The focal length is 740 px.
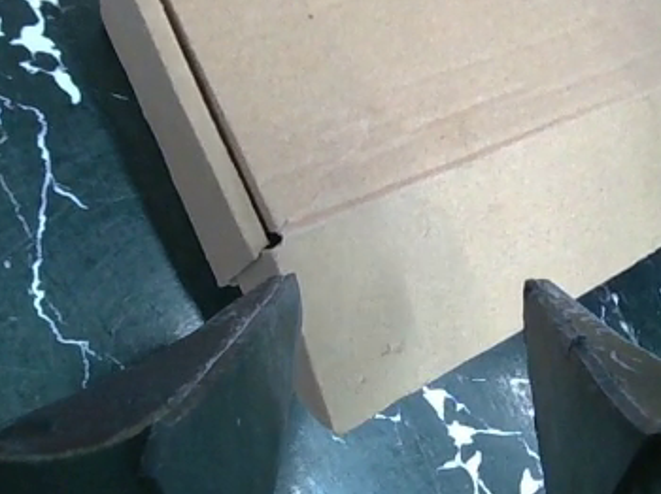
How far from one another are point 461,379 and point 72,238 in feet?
0.414

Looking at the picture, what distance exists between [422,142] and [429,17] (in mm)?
38

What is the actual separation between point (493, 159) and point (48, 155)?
12.5cm

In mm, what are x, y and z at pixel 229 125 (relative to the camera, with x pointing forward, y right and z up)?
(175, -23, 29)

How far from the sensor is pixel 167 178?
225mm

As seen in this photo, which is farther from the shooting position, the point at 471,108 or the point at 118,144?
the point at 118,144

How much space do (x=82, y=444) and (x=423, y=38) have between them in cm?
15.6

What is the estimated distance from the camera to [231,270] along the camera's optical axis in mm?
196

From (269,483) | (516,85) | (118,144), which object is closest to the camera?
(269,483)

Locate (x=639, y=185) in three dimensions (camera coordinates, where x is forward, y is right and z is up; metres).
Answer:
(0.216, 0.094, 0.019)

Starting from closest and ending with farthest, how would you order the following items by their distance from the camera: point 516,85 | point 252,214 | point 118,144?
point 252,214 → point 516,85 → point 118,144

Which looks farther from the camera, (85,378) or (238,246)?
(85,378)

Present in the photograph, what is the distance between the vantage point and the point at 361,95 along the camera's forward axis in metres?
0.187

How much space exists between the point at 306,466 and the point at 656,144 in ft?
0.474

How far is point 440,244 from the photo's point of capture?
18.7cm

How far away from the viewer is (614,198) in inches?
8.33

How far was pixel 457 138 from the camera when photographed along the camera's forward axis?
0.192 meters

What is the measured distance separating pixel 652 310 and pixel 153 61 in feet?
0.660

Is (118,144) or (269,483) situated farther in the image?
(118,144)

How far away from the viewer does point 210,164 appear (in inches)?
6.97

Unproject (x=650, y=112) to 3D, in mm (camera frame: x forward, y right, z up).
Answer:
(218, 100, 42)

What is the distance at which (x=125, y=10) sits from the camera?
0.629 ft

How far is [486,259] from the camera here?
19.2cm
